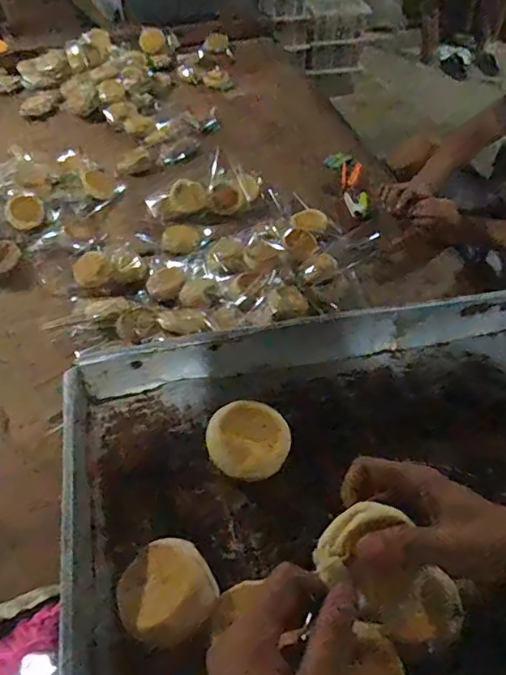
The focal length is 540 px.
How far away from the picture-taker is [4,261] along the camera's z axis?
113.5 centimetres

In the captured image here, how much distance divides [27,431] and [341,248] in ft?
2.204

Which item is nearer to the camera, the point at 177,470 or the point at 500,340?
the point at 177,470

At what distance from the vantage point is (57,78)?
163.3 cm

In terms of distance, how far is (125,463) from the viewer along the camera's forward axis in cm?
50.8

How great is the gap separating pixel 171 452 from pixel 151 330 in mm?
450

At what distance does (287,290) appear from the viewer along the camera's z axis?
37.93 inches

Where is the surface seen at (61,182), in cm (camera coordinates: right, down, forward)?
(-43.9, -35.5, 126.2)

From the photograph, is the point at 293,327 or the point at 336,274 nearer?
the point at 293,327

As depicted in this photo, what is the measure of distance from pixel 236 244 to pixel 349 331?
54.9 centimetres

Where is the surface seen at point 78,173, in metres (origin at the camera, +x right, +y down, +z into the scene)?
(-0.408, -0.383, 1.286)

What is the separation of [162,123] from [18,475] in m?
0.992

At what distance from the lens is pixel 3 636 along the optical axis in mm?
566

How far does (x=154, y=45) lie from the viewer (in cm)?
174.9

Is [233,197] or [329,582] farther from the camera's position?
[233,197]

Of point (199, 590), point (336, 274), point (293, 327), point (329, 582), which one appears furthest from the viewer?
point (336, 274)

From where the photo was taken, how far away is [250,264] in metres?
1.026

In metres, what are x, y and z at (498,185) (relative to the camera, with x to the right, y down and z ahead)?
(0.633, -0.391, 1.374)

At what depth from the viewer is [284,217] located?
1.192m

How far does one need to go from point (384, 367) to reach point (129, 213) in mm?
825

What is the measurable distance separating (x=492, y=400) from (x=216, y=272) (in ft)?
1.994

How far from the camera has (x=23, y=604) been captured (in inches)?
23.26

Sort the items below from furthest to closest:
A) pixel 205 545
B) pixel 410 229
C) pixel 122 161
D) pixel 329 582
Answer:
pixel 122 161 > pixel 410 229 > pixel 205 545 > pixel 329 582
